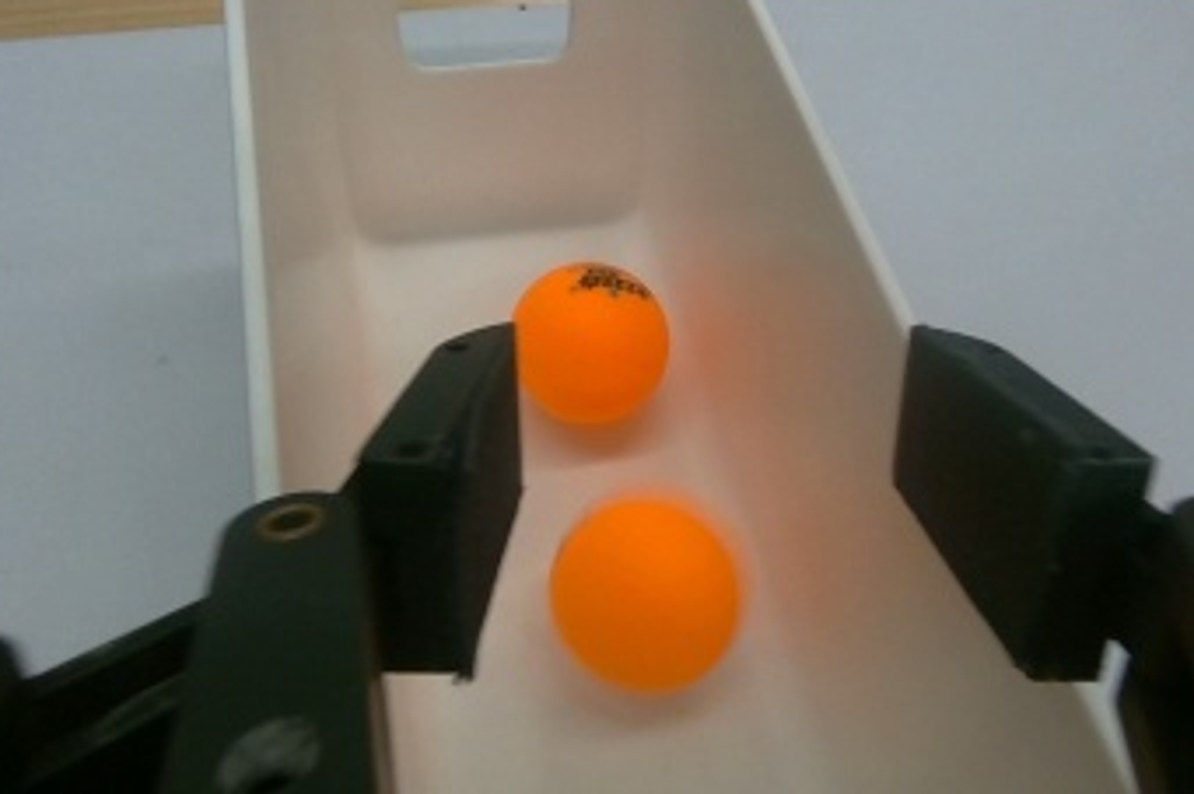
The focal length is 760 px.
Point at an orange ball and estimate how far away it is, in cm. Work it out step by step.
Pixel: (589, 313)
Edge pixels: (591, 264), (591, 421)
Size in pixels = 421 - 264 = 157 px
Physical size ~ 3.8 cm
Depth = focal length * physical size / size in pixels = 760 * 3.8 / 157 = 18.4 cm
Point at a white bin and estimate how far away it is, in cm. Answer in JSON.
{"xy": [625, 155], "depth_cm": 21.9}
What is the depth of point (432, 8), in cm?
28.0
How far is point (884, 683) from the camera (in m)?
0.141
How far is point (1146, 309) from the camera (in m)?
0.251
